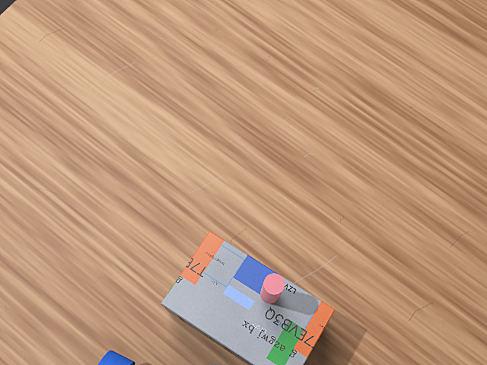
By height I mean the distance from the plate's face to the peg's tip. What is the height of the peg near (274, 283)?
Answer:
approximately 0.034 m
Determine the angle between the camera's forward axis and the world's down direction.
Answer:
approximately 18°
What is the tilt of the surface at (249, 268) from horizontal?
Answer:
approximately 0°
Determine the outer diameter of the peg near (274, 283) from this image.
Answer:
approximately 0.009 m
